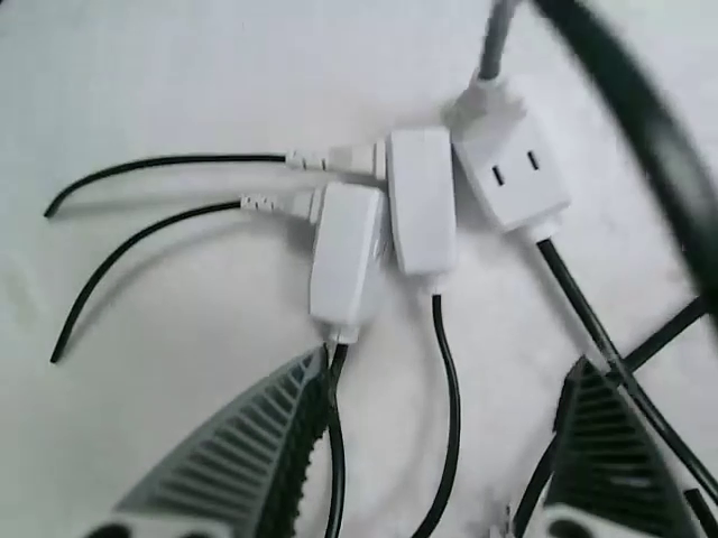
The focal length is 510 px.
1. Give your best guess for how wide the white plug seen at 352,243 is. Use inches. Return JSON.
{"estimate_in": 1.0}
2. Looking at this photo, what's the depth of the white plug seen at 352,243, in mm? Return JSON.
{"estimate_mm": 168}
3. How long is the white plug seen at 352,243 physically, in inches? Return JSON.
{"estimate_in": 2.2}
